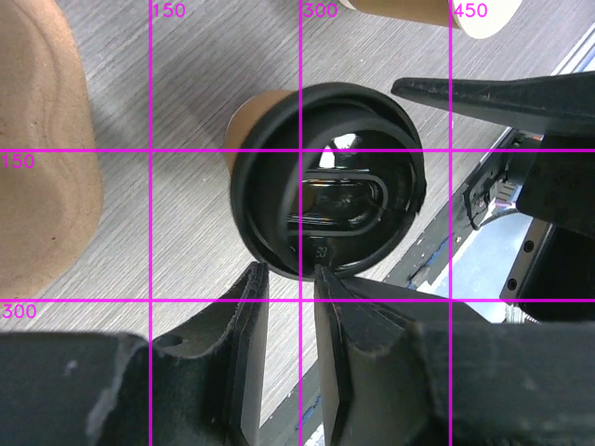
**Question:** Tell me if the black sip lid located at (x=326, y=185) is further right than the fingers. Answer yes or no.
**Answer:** yes

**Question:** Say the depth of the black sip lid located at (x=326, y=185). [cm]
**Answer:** Somewhere near 14.5 centimetres.

